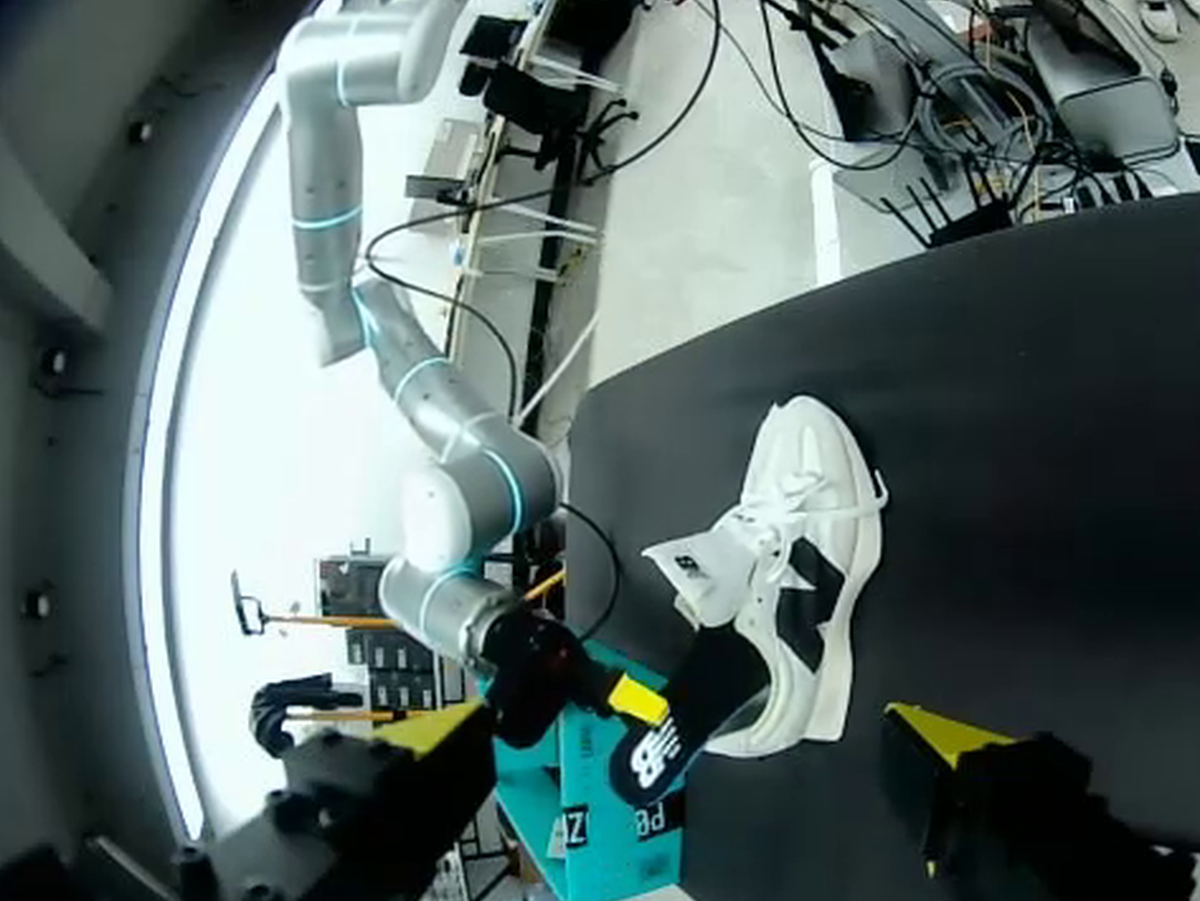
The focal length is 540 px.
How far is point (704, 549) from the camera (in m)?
0.35
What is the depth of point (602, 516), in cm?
80.7
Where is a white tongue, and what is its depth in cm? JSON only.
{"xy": [704, 564], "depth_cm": 34.4}
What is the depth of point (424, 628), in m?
0.49
